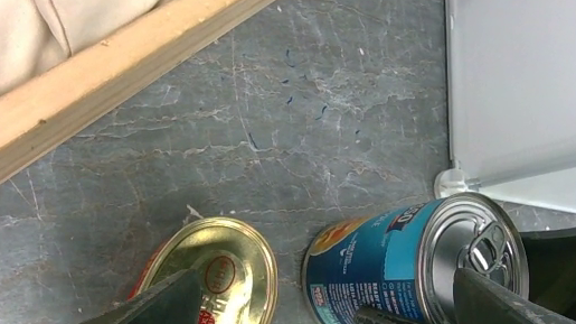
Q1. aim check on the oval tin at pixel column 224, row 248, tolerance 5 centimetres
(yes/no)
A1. no

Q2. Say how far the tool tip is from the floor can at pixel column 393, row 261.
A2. roughly 8.0 centimetres

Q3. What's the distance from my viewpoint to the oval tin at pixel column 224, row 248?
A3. roughly 22.7 centimetres

